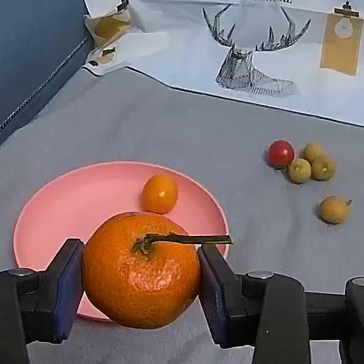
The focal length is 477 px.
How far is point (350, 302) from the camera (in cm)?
8.5
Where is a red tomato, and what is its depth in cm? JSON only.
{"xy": [280, 152], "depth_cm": 53.1}
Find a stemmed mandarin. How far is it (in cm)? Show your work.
Pixel: (140, 268)
Opposite edges: (121, 213), (159, 328)
Size in pixels = √((159 − 121)² + (328 − 213)²) = 121 px
Real size ≈ 3.4 cm
Depth = focal length × real size ÷ size in pixels = 477 × 3.4 ÷ 121 = 13.4 cm
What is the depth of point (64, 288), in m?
0.105
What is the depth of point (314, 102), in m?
0.634
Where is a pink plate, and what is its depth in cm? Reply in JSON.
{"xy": [70, 205], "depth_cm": 47.7}
